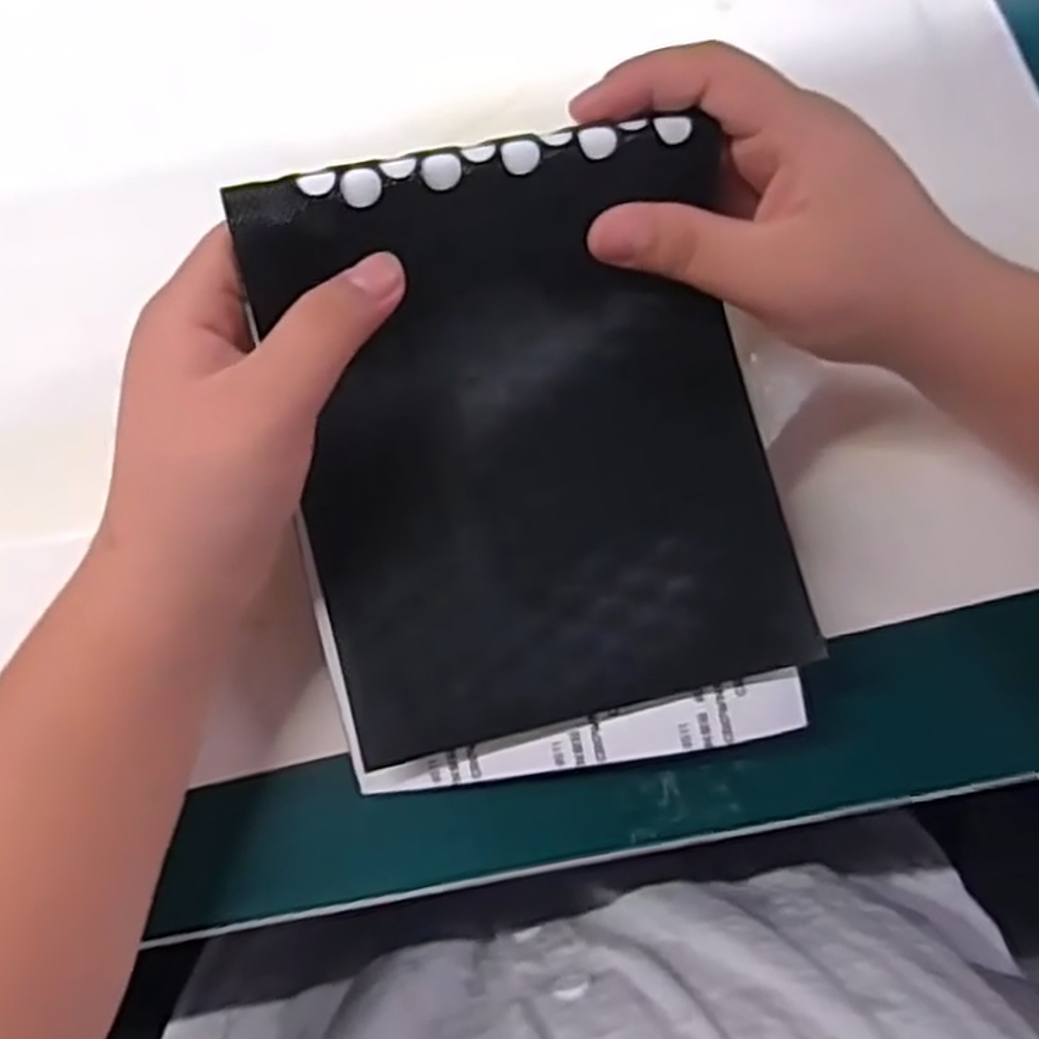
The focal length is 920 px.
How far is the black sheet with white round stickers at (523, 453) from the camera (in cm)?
25.9
